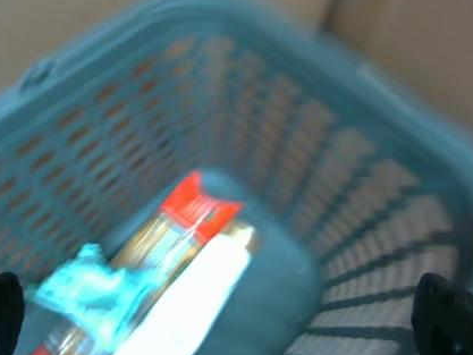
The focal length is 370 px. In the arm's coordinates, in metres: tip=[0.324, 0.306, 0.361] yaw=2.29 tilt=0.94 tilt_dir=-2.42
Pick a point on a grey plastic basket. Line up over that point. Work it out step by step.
Grey plastic basket: pixel (196, 85)
Going straight down, the gripper lands at: (209, 345)
Offset right in the image ~ -0.015 m
Offset up in the image ~ 0.227 m
Image right, in the arm's axes = (cos(yaw), sin(yaw)) = (cos(2.29), sin(2.29)) = (-0.659, 0.752)
Image up, in the arm's axes = (-sin(yaw), cos(yaw)) = (-0.752, -0.659)
Move = offset right * image right + offset up * image up = -0.015 * (-0.659, 0.752) + 0.227 * (-0.752, -0.659) = (-0.161, -0.161) m
Goal = tip + move = (0.324, 0.306) + (-0.161, -0.161) = (0.163, 0.145) m
Length of the move = sqrt((-0.161)**2 + (-0.161)**2) = 0.228 m
Lined up to begin with (within 0.02 m)? 0.228 >= 0.02, so no
